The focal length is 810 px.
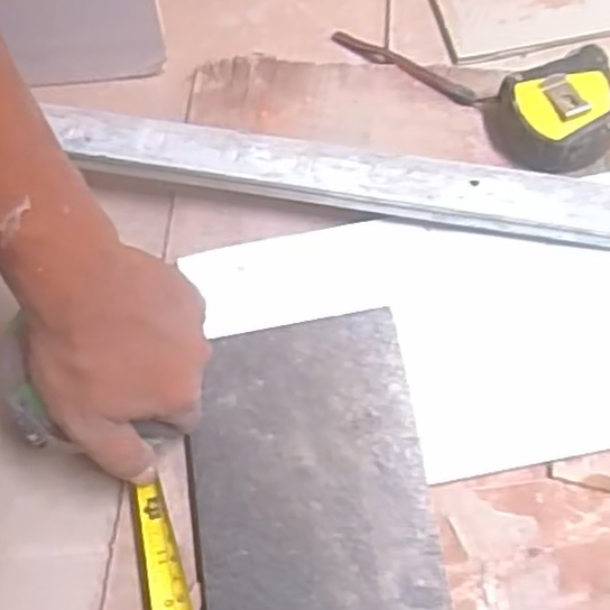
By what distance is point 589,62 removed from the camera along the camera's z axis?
52.5 centimetres

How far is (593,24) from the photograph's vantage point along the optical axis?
575 millimetres

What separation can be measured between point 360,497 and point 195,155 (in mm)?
224

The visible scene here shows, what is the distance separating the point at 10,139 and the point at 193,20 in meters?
0.328

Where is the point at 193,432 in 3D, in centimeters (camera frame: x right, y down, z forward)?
(-6.1, 7.0, 44.4)

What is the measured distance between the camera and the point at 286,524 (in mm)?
425

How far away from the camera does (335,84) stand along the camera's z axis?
1.828ft

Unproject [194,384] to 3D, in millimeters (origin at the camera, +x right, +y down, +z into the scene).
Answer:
(-54, 39, 398)

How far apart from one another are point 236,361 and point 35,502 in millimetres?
140

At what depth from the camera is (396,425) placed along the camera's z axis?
439mm

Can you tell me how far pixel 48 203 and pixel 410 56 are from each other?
0.335 meters

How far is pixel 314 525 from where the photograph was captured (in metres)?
0.423

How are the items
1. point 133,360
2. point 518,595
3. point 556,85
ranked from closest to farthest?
point 133,360 → point 518,595 → point 556,85

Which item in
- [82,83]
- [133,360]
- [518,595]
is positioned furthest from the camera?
[82,83]

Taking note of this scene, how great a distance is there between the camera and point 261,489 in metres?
0.434

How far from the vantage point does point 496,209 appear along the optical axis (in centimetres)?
47.9

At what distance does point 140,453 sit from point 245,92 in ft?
0.896

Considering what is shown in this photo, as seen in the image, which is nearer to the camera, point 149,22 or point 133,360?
point 133,360

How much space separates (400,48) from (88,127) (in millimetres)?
230

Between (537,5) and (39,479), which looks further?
(537,5)

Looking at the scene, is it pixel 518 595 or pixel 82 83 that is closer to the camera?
pixel 518 595

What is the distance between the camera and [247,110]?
0.554 meters

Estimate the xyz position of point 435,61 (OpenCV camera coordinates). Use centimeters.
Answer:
(9.2, -17.1, 56.6)
